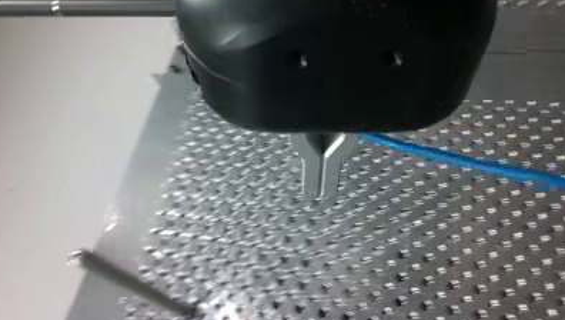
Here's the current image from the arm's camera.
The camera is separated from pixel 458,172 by 39.9 centimeters.
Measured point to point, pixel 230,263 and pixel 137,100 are 26.2 centimeters apart.
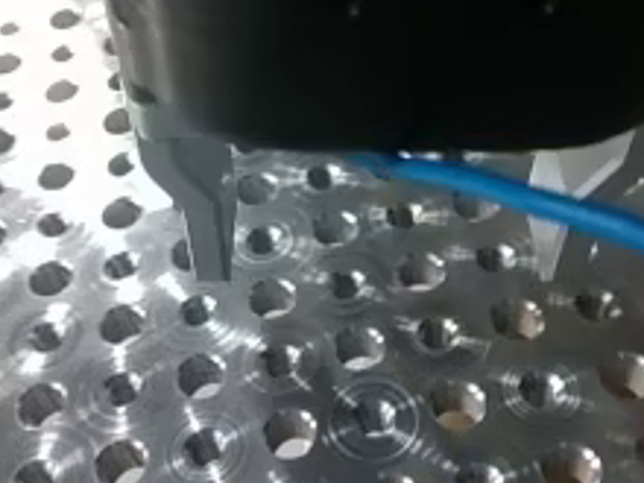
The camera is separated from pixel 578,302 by 16.1 centimeters.
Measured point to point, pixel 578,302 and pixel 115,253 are 9.0 centimeters apart.
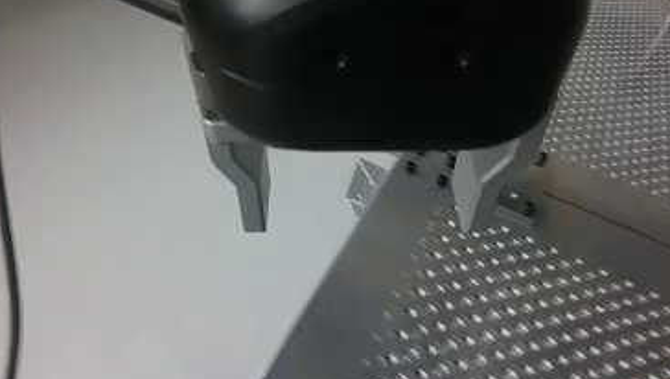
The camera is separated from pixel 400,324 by 36.4 centimeters.
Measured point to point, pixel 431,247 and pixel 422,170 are 8.9 centimeters apart.
